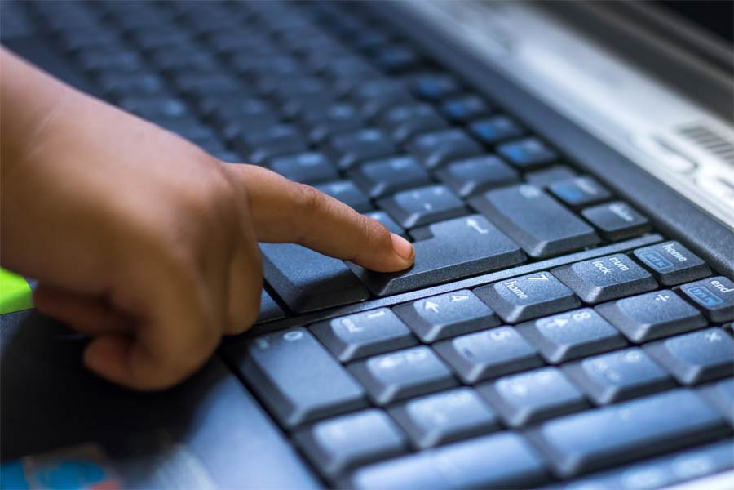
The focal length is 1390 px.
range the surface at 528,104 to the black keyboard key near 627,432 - 0.14 metres.
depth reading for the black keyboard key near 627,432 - 0.25 metres.
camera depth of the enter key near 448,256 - 0.31 metres.
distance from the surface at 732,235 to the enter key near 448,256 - 0.06 metres.
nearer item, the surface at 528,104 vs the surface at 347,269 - The surface at 347,269.
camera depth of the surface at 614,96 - 0.39 metres.
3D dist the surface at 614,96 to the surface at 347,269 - 0.12 metres.
